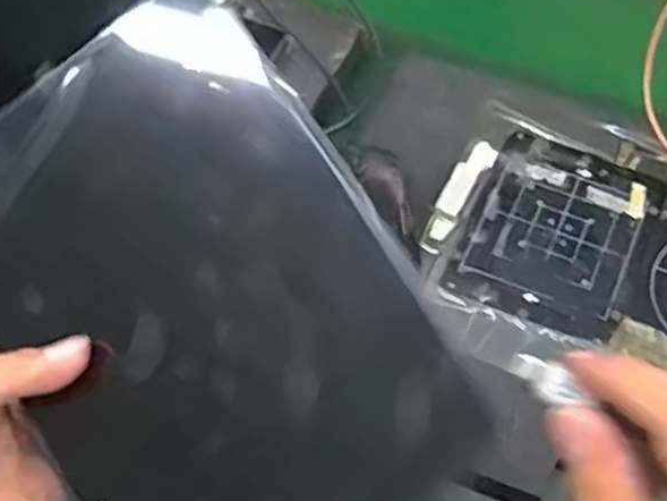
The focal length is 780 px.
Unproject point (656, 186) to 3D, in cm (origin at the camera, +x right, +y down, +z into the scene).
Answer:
(20.5, -4.0, 48.1)

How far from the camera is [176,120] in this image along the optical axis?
14.01 inches

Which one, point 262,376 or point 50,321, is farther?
point 50,321

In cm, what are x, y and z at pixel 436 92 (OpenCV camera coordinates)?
(7.2, -10.6, 53.9)

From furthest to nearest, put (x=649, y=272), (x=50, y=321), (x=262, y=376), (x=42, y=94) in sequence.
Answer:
(x=649, y=272), (x=42, y=94), (x=50, y=321), (x=262, y=376)

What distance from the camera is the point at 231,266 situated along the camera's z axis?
0.33m

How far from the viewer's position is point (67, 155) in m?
0.37

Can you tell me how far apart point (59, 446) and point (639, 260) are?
0.33 meters

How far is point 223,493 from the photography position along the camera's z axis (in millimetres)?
301

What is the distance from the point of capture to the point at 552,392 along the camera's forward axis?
24.2 cm

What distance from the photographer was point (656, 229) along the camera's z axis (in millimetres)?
464

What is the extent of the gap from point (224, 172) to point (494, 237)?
19.2cm

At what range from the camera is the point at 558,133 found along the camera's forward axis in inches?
20.15

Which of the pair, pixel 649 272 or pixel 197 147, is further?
pixel 649 272

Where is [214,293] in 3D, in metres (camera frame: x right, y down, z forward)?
(-0.048, 0.019, 0.329)

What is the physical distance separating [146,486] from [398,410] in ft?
0.36

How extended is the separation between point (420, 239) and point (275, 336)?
184 mm

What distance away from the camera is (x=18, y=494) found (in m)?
0.36

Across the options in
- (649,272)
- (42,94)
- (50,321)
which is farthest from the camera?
(649,272)

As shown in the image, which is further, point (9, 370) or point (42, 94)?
point (42, 94)

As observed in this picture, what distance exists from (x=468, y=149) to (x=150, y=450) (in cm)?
28.8

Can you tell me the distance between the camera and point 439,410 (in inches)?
11.08

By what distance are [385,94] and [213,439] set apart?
0.30m
